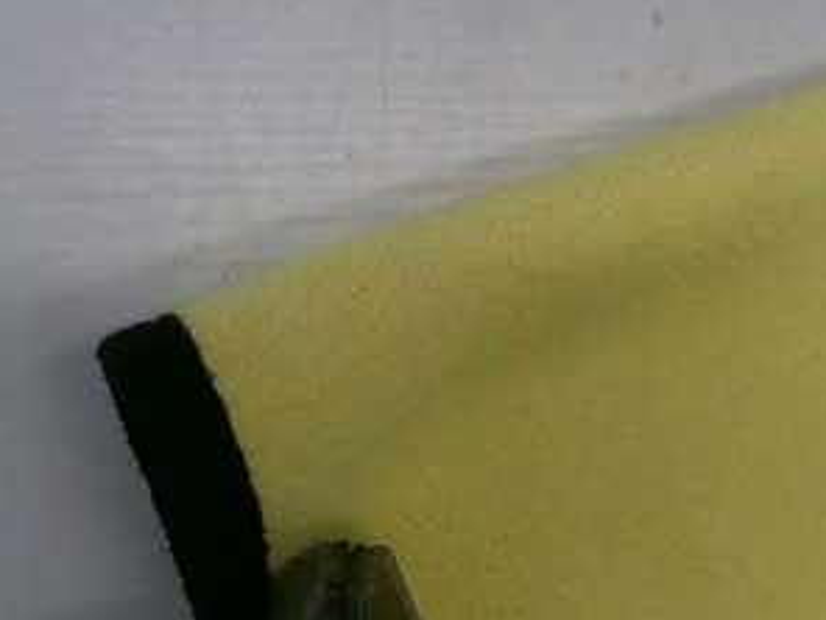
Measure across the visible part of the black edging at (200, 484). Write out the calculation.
Physical size ≈ 1.3 cm
Endpoints: (154, 501), (246, 469)
Size in the image = √((246 - 154)² + (501 - 469)²) = 97 px
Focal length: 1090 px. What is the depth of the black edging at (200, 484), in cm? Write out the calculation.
Distance from the camera = focal length × physical size / size in the image = 1090 × 1.3 / 97 = 14.6 cm
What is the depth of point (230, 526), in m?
0.144
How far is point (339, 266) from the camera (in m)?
0.147
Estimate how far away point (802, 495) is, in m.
0.173
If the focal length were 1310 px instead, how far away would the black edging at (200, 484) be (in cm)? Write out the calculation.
Distance from the camera = focal length × physical size / size in the image = 1310 × 1.3 / 97 = 17.6 cm
